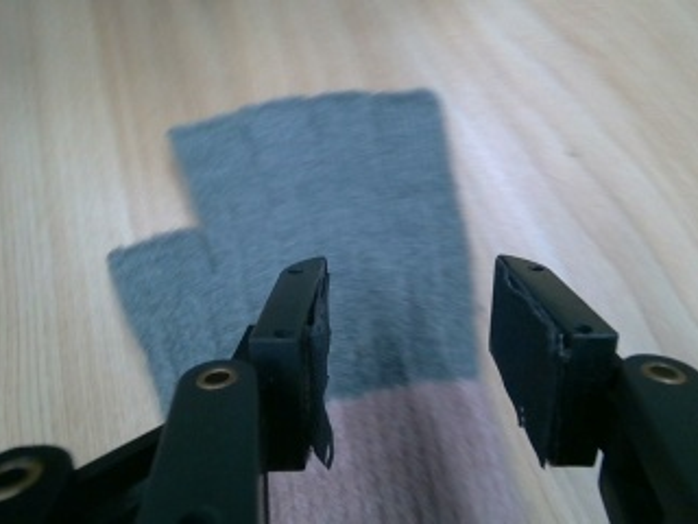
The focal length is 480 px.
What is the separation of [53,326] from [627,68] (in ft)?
0.71

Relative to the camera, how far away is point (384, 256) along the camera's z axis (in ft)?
0.47

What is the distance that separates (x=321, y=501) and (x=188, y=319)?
2.46 inches

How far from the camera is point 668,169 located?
0.16 metres

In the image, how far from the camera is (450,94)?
17.1cm

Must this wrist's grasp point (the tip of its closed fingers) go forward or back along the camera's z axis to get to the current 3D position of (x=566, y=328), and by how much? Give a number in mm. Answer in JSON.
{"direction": "back", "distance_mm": 44}

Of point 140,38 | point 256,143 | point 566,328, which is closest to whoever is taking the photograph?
point 566,328

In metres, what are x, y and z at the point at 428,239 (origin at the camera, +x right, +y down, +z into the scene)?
(0.025, -0.007, 0.146)

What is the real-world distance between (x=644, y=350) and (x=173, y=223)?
0.15 meters

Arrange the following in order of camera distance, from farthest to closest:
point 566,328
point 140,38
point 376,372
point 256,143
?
point 140,38 → point 256,143 → point 376,372 → point 566,328

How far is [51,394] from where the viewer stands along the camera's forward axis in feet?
0.47

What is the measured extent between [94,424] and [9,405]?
0.03m

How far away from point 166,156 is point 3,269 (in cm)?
6.3

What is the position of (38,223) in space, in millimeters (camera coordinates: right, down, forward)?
(-104, -13, 163)

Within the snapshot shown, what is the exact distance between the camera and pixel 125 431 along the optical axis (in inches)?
5.45

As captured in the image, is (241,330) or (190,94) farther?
(190,94)

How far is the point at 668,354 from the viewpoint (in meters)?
0.14

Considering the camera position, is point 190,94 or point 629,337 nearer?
point 629,337

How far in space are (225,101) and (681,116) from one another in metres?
0.17

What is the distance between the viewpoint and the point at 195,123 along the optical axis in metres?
0.16

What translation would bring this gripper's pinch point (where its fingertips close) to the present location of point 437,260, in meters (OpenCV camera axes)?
(0.013, -0.007, 0.032)

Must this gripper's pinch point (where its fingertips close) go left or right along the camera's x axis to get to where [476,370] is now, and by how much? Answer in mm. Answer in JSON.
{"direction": "right", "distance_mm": 23}

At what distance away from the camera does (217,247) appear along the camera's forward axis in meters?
0.15

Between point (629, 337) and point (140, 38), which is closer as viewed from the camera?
point (629, 337)

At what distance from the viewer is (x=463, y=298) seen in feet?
0.46

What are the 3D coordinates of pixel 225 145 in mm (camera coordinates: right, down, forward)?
(-41, -39, 160)

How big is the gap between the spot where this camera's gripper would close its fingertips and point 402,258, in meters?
0.03
